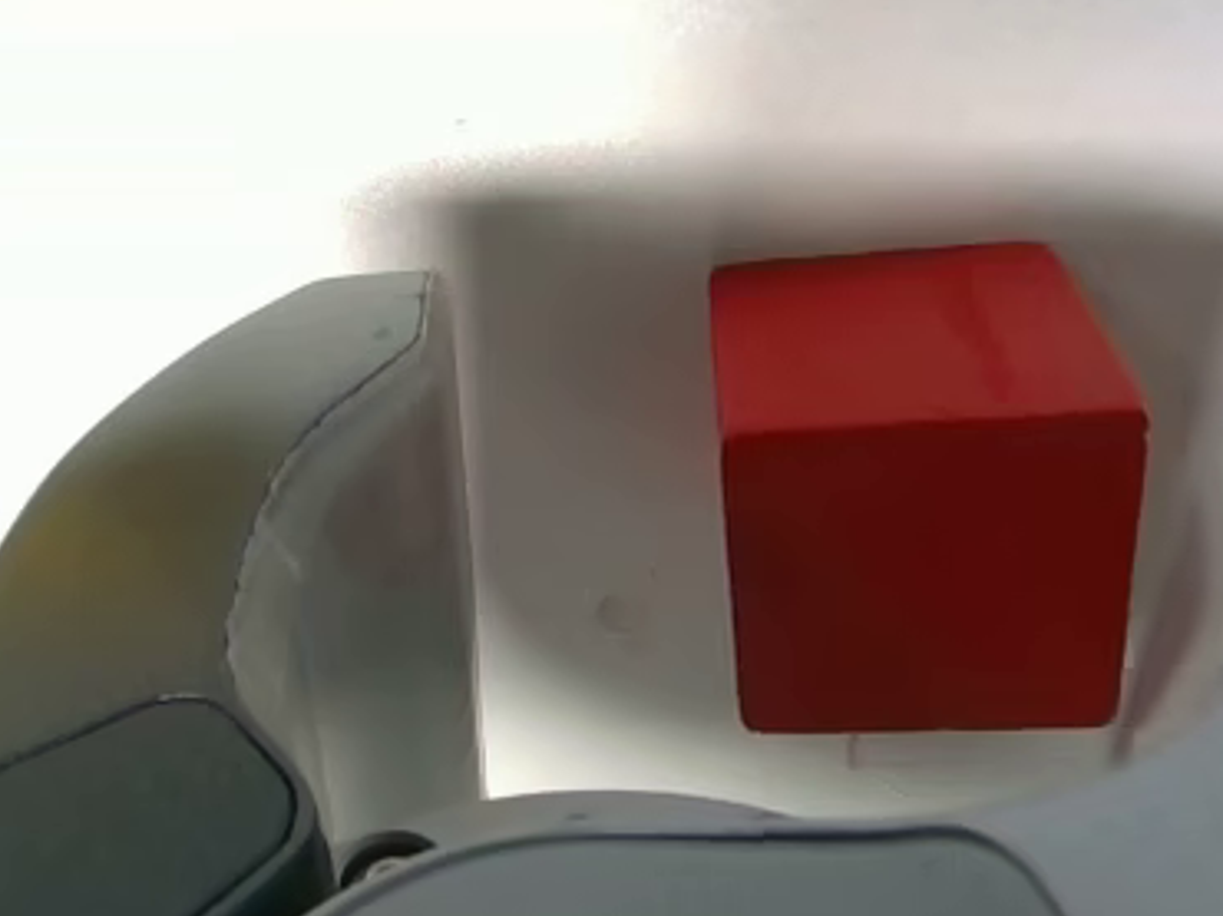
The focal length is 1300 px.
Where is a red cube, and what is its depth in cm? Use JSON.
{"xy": [927, 405], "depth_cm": 11.8}
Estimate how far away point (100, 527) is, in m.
0.089
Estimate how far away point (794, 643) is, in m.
0.126
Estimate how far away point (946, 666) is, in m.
0.125
